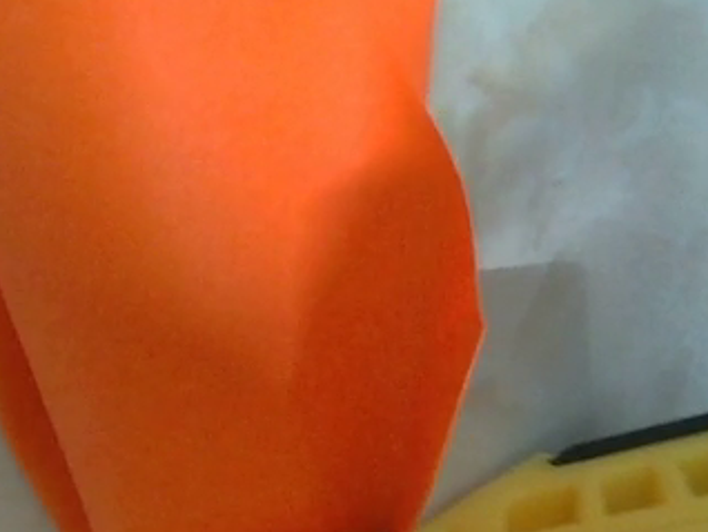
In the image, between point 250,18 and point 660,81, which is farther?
point 660,81

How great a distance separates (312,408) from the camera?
105 mm

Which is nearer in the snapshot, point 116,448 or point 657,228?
point 116,448

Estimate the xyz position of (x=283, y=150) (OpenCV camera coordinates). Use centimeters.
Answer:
(-0.8, -1.3, 9.8)

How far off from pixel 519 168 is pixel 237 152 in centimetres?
4.8

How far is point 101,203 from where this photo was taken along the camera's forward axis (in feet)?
0.282

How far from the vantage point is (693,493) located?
113 mm

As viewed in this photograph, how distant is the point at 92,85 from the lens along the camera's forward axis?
8.4 centimetres

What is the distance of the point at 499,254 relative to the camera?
0.126 meters

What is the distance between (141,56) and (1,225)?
0.021 meters

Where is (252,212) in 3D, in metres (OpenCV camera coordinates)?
(-0.011, -0.006, 0.096)

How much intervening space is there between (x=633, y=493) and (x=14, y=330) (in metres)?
0.080

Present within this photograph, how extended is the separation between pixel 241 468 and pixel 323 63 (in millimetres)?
47

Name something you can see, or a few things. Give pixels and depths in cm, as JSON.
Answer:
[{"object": "folded paper", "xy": [177, 121], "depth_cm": 8.9}]

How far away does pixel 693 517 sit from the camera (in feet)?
0.336

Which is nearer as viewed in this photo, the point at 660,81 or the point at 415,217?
the point at 415,217

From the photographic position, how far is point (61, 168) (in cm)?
8.3

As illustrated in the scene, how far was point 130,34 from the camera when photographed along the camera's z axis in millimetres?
85
